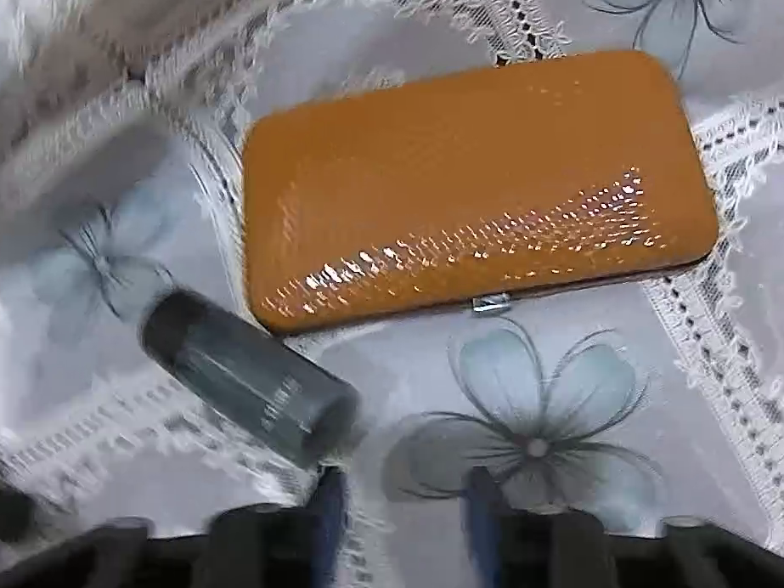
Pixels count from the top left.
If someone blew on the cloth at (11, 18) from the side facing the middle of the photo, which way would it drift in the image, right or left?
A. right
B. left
B
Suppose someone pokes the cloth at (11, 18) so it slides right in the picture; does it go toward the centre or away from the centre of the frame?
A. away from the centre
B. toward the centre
B
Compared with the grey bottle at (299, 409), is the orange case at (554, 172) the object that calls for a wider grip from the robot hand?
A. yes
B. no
A
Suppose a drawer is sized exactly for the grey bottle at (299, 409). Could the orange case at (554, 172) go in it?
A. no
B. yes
A
